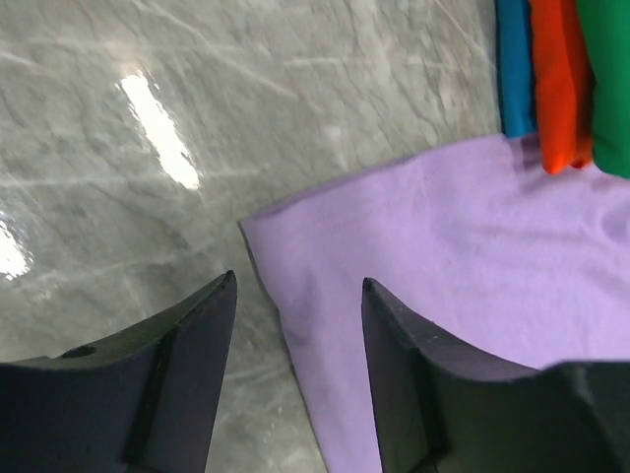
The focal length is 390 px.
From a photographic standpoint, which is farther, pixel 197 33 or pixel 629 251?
pixel 629 251

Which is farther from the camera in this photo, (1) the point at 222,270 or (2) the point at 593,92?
(2) the point at 593,92

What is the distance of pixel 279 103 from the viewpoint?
7.08 inches

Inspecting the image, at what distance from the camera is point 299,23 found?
17.9 cm

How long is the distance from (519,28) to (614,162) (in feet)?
0.30

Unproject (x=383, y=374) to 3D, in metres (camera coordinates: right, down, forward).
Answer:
(0.019, 0.037, 0.105)

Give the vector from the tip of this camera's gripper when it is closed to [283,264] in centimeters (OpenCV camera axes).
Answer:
(-0.9, -0.5, 4.3)

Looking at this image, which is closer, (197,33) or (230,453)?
(197,33)

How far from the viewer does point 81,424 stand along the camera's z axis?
0.06 meters

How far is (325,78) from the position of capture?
0.19 metres

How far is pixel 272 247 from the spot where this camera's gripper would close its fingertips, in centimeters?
4.4

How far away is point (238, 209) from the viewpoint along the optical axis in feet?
0.59

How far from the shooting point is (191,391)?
98 millimetres

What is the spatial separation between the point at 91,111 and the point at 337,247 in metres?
0.13

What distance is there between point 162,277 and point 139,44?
9.6 cm

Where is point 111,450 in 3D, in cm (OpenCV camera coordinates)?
(-3.5, 3.6, 6.5)

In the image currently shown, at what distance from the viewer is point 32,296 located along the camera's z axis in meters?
0.15

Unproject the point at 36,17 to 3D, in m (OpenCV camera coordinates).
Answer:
(-0.099, -0.080, 0.137)

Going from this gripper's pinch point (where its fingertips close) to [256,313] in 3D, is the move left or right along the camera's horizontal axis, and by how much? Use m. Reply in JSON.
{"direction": "left", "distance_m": 0.022}

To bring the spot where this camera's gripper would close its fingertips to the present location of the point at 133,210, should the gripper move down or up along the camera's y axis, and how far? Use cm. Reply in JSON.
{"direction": "up", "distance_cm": 3.0}

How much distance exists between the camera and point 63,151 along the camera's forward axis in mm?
146

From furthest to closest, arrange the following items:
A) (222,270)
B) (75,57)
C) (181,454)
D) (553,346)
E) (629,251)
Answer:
1. (629,251)
2. (553,346)
3. (222,270)
4. (75,57)
5. (181,454)

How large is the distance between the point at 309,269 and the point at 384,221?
0.05m

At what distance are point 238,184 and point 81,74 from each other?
0.241 feet

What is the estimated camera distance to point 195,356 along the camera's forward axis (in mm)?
100

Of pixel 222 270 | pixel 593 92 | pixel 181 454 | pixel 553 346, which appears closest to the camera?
pixel 181 454

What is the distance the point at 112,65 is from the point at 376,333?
141 millimetres
